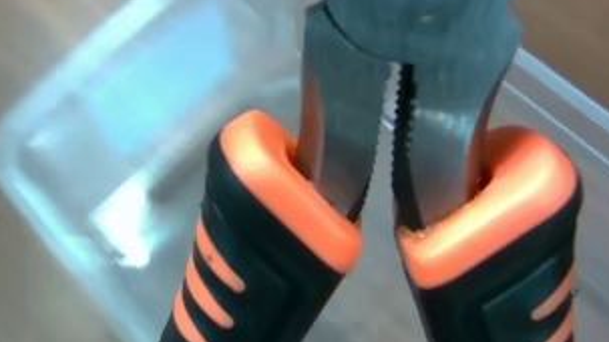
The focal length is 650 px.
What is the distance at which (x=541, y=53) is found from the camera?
0.398m

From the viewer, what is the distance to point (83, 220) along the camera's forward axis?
0.353m

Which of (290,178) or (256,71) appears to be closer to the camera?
(290,178)

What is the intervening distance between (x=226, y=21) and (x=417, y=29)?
0.353 m

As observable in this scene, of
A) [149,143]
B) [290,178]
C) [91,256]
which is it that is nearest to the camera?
[290,178]

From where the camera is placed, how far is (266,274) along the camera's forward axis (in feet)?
0.226

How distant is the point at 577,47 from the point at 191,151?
220 millimetres

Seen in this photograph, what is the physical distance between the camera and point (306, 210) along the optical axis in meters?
0.069

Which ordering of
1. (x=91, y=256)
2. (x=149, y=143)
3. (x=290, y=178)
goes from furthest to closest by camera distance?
(x=149, y=143) > (x=91, y=256) > (x=290, y=178)

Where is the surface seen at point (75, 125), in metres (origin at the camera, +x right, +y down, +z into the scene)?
(-0.137, -0.028, 0.377)

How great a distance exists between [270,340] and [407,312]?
276 millimetres

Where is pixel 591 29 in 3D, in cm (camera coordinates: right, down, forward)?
(15.5, -7.7, 40.5)

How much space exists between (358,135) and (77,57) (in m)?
0.364

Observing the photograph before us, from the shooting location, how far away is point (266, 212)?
68mm

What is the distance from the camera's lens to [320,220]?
69mm

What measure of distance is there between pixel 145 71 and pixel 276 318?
0.344 meters

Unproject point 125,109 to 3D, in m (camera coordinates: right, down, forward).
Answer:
(-0.107, -0.037, 0.381)

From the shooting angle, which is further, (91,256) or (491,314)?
(91,256)

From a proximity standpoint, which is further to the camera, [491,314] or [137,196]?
[137,196]

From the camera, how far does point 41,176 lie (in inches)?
14.30

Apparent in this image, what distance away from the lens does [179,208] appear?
357 mm

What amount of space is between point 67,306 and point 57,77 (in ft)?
0.479

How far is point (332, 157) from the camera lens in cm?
7.1
